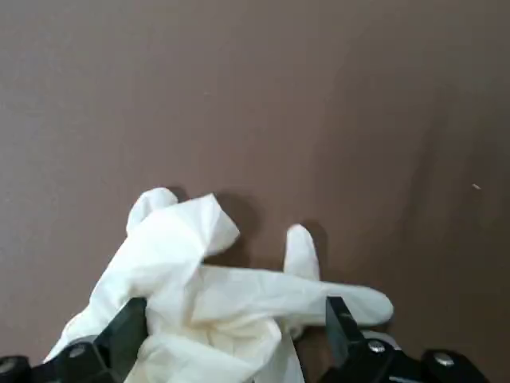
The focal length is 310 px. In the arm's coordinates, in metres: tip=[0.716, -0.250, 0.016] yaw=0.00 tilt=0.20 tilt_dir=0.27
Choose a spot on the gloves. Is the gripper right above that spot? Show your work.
Gloves: pixel (174, 279)
Going straight down, the gripper lands at: (239, 301)
Gap right in the image ≈ -0.030 m
Gap up in the image ≈ 0.020 m
Image right, in the arm's axes = (cos(yaw), sin(yaw)) = (cos(0.00), sin(0.00)) = (1.000, 0.000)
Image up, in the arm's axes = (-sin(yaw), cos(yaw)) = (0.000, 1.000)
Move = gap right × image right + gap up × image up = -0.030 × (1.000, 0.000) + 0.020 × (0.000, 1.000) = (-0.030, 0.020) m
Goal = tip + move = (0.716, -0.250) + (-0.030, 0.020) = (0.686, -0.230) m
Length of the move = √((-0.030)² + 0.020²) = 0.036 m
Lined up (within 0.02 m)? 0.036 ≥ 0.02, so no
